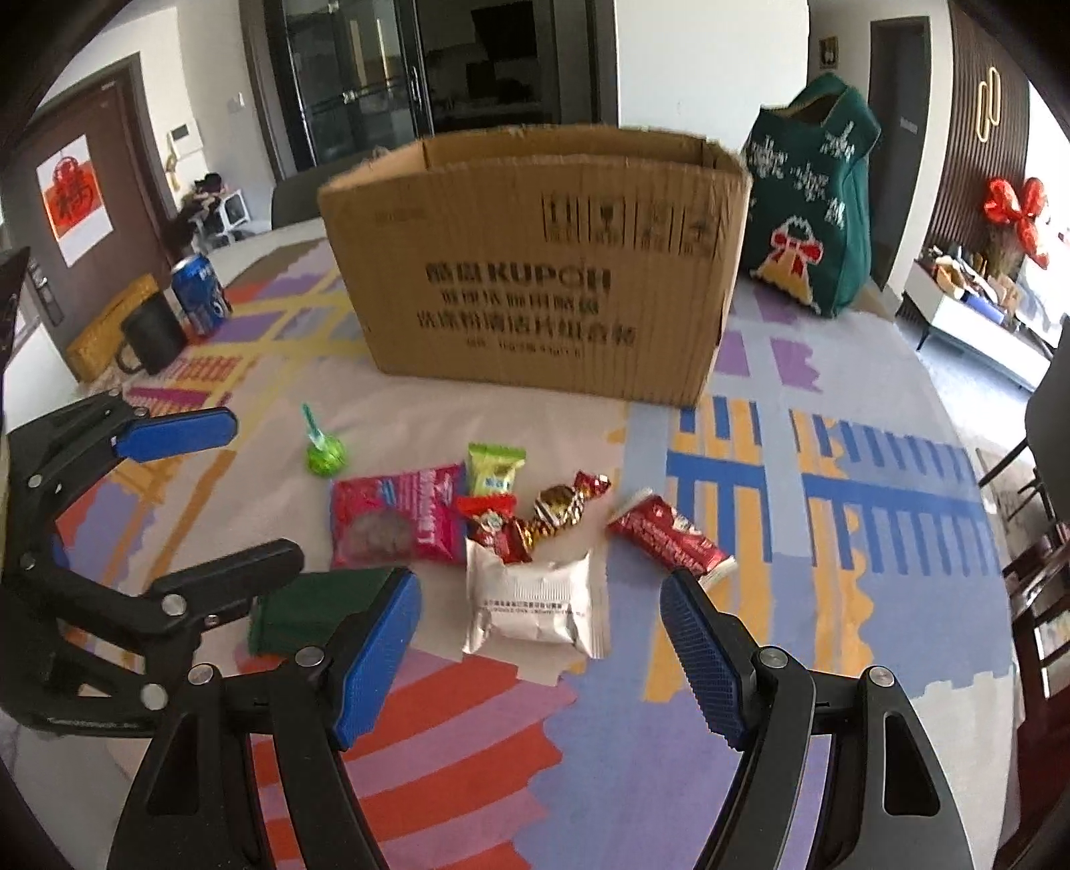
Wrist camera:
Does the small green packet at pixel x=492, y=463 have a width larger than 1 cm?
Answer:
Yes.
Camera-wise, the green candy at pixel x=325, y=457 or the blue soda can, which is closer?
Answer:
The green candy.
